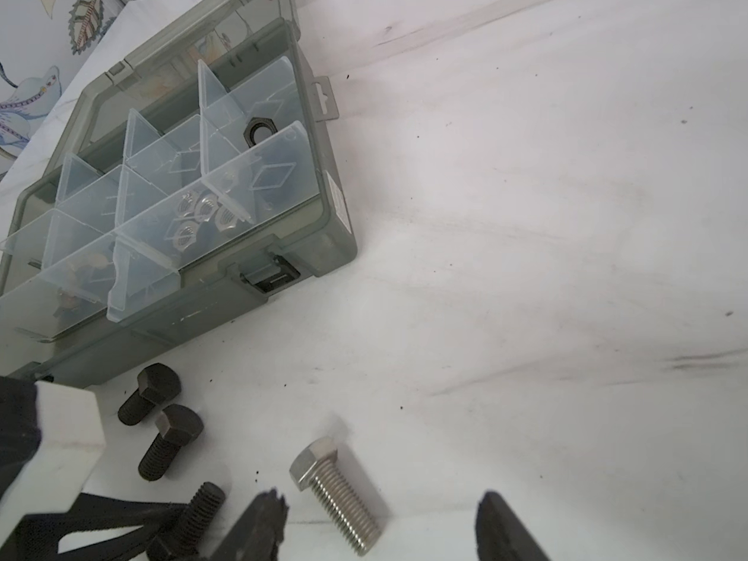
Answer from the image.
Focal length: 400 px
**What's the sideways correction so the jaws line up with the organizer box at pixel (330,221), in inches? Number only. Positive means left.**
0.8

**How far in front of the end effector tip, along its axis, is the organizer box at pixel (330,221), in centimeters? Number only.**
14.5

